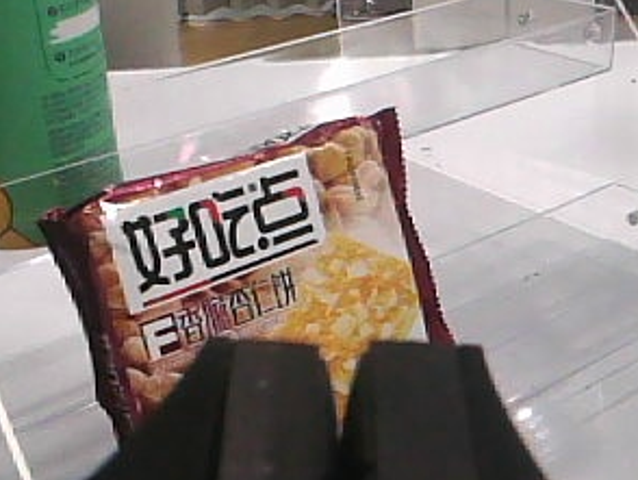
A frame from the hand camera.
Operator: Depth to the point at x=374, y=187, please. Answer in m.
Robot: roughly 0.404 meters
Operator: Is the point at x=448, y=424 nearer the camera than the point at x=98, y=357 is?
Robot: yes
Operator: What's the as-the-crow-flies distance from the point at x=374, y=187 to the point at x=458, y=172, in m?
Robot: roughly 0.288 meters
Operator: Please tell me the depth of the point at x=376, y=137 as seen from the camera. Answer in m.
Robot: roughly 0.406 meters
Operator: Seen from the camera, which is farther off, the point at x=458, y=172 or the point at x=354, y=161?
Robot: the point at x=458, y=172
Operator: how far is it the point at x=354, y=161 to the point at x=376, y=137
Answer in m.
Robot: roughly 0.015 meters
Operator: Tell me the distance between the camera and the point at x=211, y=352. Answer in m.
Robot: roughly 0.114 meters
